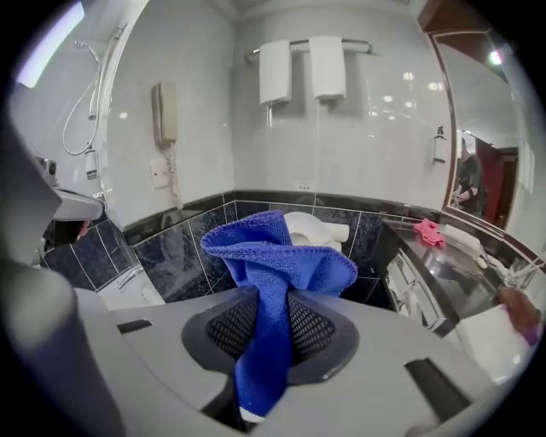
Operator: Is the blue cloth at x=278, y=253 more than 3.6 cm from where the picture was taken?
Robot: yep
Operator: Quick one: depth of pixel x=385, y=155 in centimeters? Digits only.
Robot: 41.5
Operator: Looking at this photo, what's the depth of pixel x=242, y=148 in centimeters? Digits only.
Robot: 62.2
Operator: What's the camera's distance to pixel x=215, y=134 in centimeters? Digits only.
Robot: 51.4
